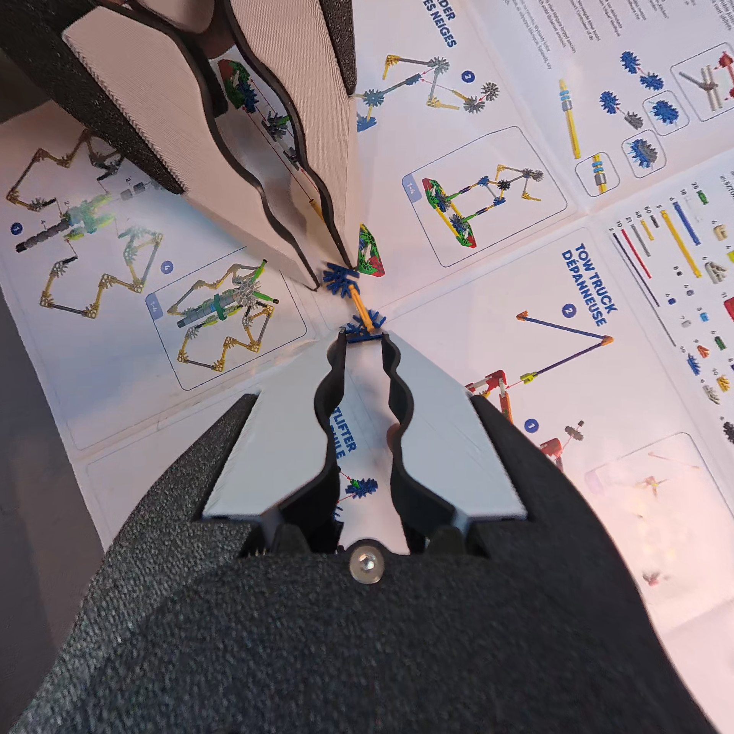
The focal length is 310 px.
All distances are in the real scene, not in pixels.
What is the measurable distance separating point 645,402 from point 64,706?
0.670 feet

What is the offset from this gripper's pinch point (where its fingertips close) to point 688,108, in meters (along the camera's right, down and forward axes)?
(0.160, -0.114, 0.001)

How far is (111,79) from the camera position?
85 millimetres

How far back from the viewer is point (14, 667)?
15.2 cm

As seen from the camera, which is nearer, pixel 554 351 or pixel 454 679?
pixel 454 679

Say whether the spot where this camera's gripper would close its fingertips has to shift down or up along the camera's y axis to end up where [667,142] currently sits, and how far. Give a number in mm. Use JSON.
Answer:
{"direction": "up", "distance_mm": 97}

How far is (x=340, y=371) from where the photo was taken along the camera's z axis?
127 mm

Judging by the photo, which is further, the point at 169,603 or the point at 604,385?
the point at 604,385

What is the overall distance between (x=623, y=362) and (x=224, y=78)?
0.825ft

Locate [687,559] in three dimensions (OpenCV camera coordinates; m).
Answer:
(0.147, 0.088, 0.141)

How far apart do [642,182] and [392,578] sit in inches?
8.24

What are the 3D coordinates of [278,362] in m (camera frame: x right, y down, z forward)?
(-0.045, -0.002, 0.156)

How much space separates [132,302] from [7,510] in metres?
0.123

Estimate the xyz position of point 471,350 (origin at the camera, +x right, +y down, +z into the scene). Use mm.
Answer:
(51, -8, 152)

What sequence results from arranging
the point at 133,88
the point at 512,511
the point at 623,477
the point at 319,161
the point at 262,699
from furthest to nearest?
the point at 623,477, the point at 319,161, the point at 133,88, the point at 512,511, the point at 262,699

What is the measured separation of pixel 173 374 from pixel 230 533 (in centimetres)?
12.6

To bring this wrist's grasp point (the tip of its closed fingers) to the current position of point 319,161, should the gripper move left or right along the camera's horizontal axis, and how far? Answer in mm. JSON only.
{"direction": "left", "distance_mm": 17}

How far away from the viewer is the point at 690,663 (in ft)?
0.455

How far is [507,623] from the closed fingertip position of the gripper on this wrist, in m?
0.121

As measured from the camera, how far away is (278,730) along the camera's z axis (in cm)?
3.7

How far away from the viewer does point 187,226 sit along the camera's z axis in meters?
0.162

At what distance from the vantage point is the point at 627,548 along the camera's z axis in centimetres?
14.3

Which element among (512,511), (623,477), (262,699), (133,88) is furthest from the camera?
(623,477)

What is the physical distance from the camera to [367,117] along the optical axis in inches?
6.32

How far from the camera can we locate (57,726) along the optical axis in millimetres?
39

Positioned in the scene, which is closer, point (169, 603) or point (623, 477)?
point (169, 603)

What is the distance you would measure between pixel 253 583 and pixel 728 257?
233 millimetres
